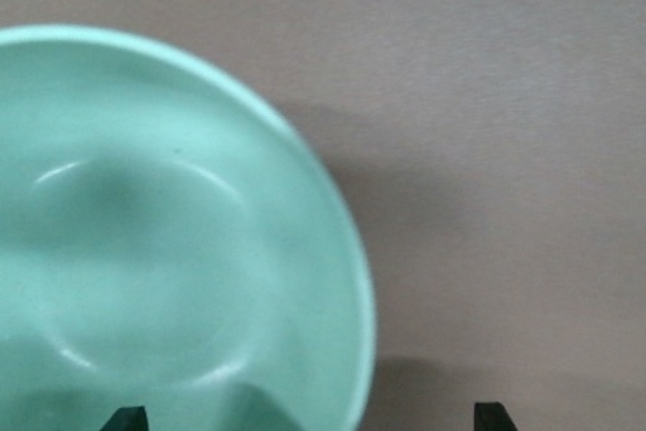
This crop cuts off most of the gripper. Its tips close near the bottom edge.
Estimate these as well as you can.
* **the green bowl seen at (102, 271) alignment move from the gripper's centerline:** Left: 6.3 cm, up: 4.2 cm.
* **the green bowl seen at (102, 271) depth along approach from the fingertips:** 0.8 cm.
